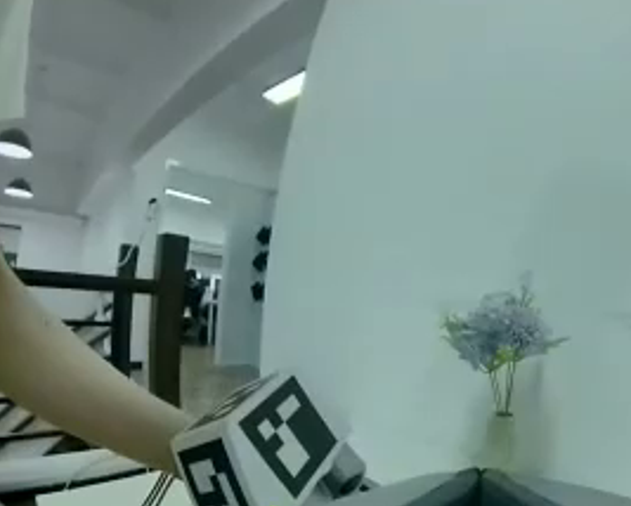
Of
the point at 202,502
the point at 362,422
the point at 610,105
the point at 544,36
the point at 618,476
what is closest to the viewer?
the point at 202,502

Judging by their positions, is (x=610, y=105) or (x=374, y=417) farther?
(x=374, y=417)

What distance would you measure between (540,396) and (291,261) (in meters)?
0.757

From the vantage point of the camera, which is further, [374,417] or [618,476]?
[374,417]

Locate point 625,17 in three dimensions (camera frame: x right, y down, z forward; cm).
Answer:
(51.5, -48.8, 44.7)

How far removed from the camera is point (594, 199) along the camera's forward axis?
451mm

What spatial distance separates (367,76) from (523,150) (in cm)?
55.0

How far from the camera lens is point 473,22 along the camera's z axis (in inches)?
28.64

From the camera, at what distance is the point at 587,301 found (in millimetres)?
432

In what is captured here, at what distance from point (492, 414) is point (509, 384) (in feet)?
0.232

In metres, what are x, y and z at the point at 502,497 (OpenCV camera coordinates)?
(0.045, 0.068, 0.075)

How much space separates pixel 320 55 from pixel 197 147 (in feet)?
8.597

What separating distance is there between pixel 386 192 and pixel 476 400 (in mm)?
497

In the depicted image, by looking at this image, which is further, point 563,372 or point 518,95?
point 518,95

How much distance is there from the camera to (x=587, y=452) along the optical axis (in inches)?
15.12

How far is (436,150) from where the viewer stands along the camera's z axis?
0.731 m

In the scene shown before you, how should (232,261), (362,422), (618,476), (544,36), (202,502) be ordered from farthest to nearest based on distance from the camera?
(232,261) → (362,422) → (544,36) → (618,476) → (202,502)

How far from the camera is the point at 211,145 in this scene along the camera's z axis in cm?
350.0

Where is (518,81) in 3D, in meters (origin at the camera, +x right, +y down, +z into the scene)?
(0.367, -0.360, 0.605)

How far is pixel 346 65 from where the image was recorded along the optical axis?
1068 mm

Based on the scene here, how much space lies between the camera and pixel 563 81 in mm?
529

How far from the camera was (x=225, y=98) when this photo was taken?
2.725m

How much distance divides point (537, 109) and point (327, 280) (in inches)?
24.38
